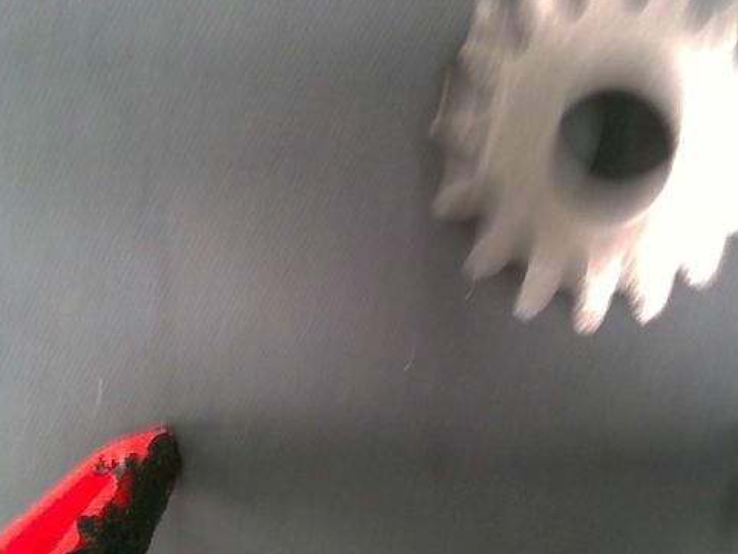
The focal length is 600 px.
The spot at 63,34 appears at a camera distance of 8.8 centimeters.
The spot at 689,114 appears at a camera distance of 8.4 centimeters.
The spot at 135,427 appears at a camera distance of 10.2 centimeters.
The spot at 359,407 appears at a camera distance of 10.1 centimeters.
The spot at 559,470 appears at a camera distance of 10.4 centimeters.
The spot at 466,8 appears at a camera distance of 8.5 centimeters.
